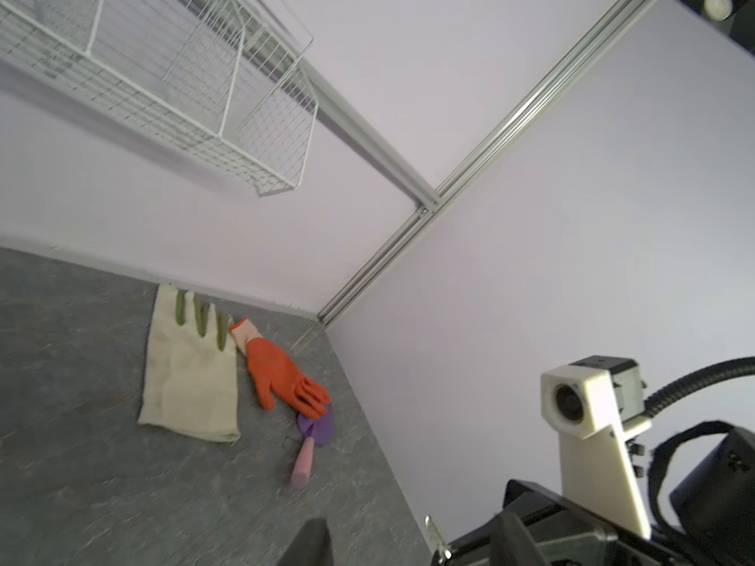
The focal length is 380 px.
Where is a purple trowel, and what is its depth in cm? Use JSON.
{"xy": [312, 437], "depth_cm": 64.9}
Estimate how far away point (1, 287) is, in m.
0.44
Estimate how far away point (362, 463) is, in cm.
73.0
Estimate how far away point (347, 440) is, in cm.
74.2
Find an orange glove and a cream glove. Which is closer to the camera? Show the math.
Orange glove: at (280, 374), depth ≈ 68.2 cm
Cream glove: at (189, 371), depth ≈ 54.9 cm
Depths: 54.9 < 68.2
Closer: cream glove
